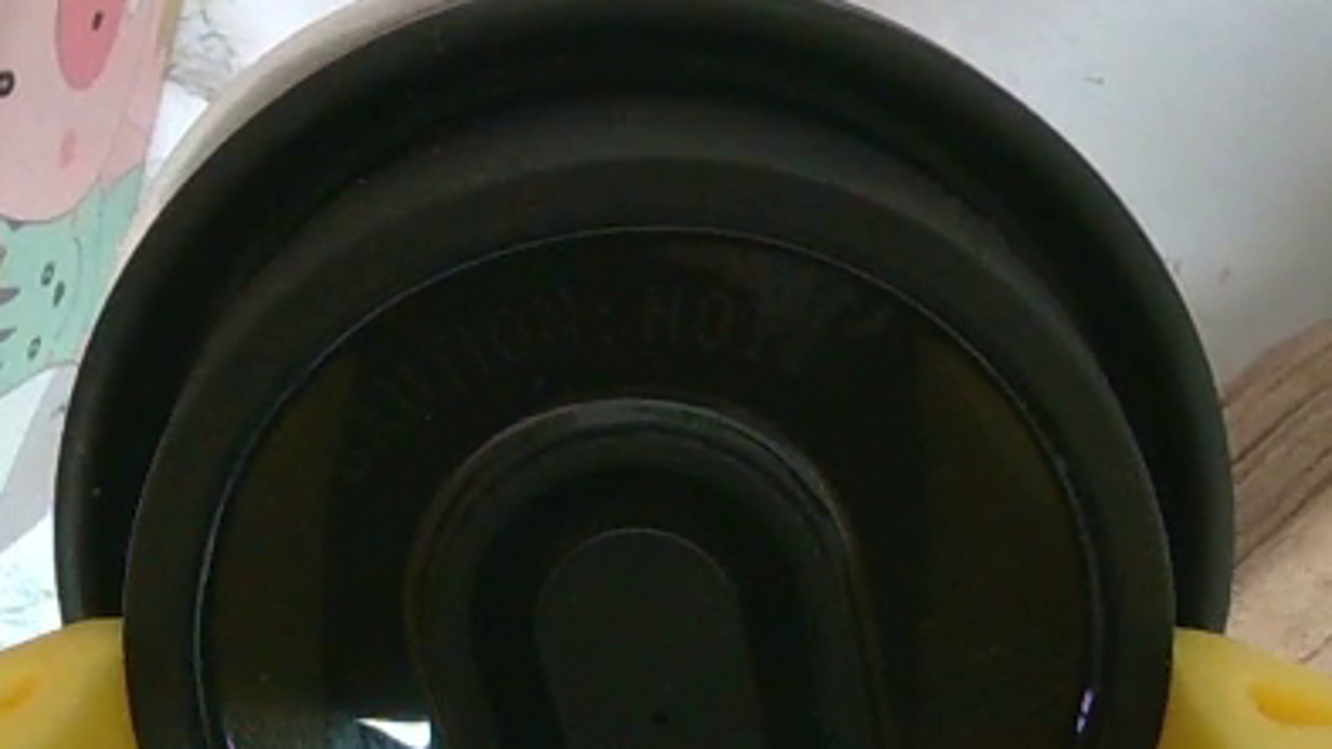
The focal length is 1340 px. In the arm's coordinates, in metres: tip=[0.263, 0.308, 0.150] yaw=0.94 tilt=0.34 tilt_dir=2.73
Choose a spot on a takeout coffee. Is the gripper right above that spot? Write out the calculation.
Takeout coffee: at (652, 489)
Going straight down, the gripper lands at: (639, 701)
Offset right in the picture ~ 0.001 m
Offset up in the picture ~ 0.018 m
Picture right, in the arm's axes = (cos(yaw), sin(yaw)) = (cos(0.94), sin(0.94)) = (0.590, 0.808)
Picture up, in the arm's axes = (-sin(yaw), cos(yaw)) = (-0.808, 0.590)
Move = offset right * picture right + offset up * picture up = 0.001 * (0.590, 0.808) + 0.018 * (-0.808, 0.590) = (-0.014, 0.011) m
New position = tip + move = (0.263, 0.308) + (-0.014, 0.011) = (0.249, 0.319) m
Distance to move = sqrt((-0.014)**2 + 0.011**2) = 0.018 m
Lined up (within 0.02 m)? 0.018 < 0.02, so yes
